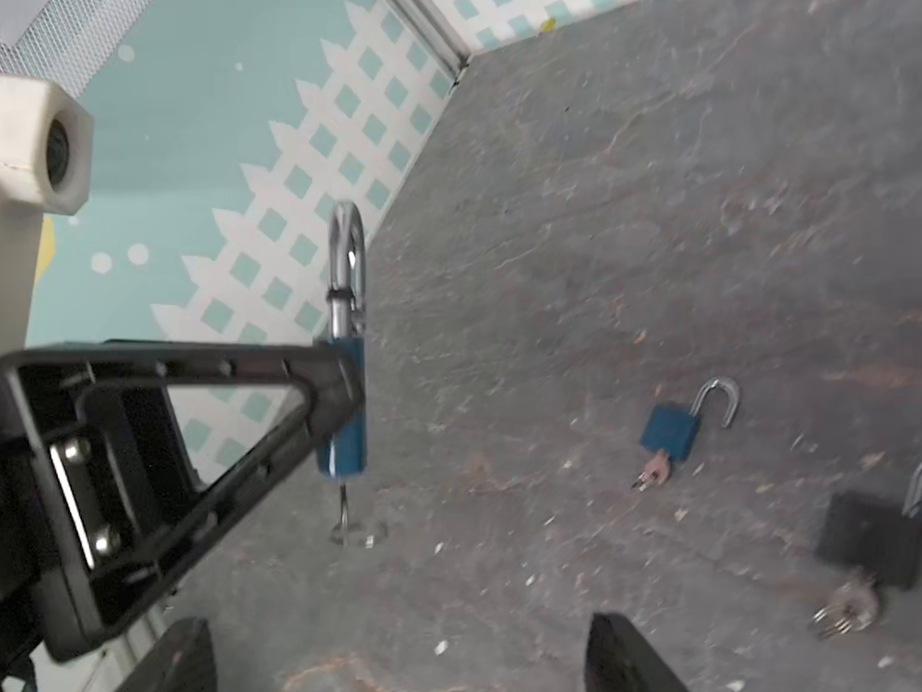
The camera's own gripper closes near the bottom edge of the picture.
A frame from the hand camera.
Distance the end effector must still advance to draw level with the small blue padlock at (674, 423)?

22.1 cm

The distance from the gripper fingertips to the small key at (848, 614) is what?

26.1 cm

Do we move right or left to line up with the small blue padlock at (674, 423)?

Right

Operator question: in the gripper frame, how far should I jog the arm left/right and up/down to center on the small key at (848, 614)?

18.9 cm to the right / 13.8 cm down

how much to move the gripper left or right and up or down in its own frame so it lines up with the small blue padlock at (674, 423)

15.6 cm to the right / 12.5 cm down

